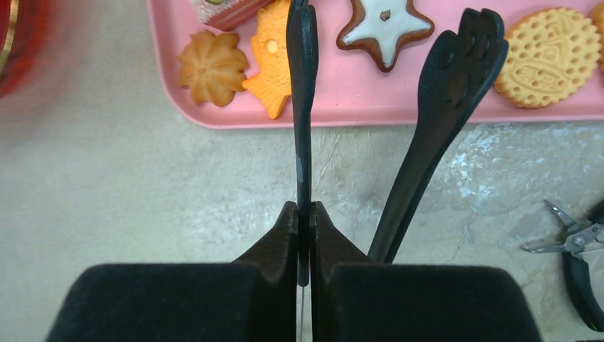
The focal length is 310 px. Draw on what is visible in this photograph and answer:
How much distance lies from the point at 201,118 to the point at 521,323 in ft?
0.617

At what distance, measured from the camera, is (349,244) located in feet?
0.303

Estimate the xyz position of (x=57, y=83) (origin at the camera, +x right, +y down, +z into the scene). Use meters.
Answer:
(-0.168, -0.062, 0.205)

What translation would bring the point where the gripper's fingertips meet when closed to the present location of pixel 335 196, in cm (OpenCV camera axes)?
(1.9, -0.2, 5.4)

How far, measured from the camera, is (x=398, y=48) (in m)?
0.162

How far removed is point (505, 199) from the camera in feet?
0.623

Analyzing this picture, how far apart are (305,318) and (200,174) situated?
14.2cm

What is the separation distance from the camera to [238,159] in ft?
0.672

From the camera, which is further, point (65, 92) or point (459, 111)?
point (65, 92)

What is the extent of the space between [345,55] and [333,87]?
18 millimetres

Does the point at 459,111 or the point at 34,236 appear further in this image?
the point at 34,236

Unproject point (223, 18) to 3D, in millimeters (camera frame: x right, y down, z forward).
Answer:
(-42, -78, 152)

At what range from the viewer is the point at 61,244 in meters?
0.245

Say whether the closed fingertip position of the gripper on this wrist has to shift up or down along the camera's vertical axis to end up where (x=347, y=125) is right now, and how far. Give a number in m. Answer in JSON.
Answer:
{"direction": "up", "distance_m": 0.044}

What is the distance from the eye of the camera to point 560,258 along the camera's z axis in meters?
0.197

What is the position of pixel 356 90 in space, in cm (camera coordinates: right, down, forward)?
(2.8, -5.0, 17.8)

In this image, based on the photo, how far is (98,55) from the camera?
19.6 cm

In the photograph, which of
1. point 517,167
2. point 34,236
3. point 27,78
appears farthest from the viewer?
point 34,236

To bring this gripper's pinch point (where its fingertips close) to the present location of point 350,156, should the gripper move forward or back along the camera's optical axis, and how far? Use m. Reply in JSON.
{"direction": "forward", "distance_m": 0.045}

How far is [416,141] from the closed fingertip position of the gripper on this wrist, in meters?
0.060

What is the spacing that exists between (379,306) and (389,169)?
169mm

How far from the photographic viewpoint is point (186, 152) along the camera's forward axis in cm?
20.8

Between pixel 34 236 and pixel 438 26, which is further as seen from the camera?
pixel 34 236

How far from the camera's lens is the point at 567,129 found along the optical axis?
0.174m

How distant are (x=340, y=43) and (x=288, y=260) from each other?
12.9cm

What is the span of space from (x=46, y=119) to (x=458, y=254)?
29.8 cm

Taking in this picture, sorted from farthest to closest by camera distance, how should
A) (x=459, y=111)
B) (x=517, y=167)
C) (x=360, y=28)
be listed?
(x=517, y=167) → (x=360, y=28) → (x=459, y=111)
